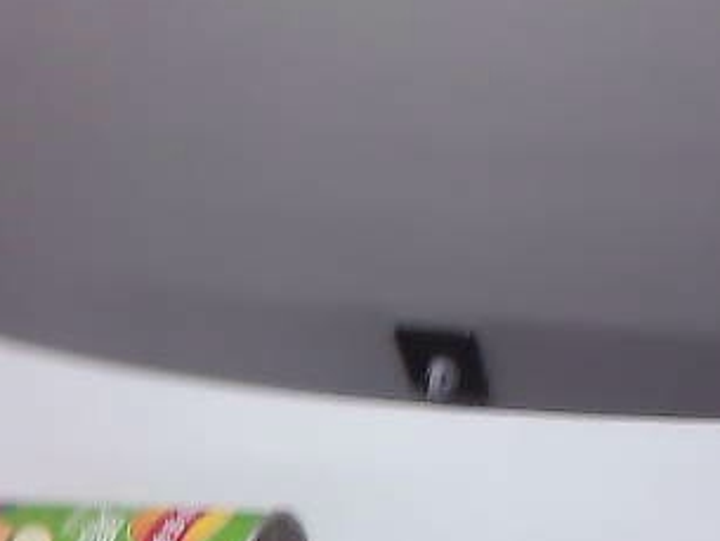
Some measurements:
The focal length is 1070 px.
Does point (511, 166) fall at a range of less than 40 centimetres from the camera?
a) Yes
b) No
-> b
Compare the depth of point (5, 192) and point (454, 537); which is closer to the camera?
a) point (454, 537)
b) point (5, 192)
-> a
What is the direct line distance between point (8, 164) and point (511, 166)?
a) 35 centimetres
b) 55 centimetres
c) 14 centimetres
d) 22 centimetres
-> b
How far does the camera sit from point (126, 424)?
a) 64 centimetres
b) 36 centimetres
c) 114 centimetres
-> a
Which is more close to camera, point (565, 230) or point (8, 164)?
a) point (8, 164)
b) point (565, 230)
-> b
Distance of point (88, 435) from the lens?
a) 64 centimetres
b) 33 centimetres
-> a
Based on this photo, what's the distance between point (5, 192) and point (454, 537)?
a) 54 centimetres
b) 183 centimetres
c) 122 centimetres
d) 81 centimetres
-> d
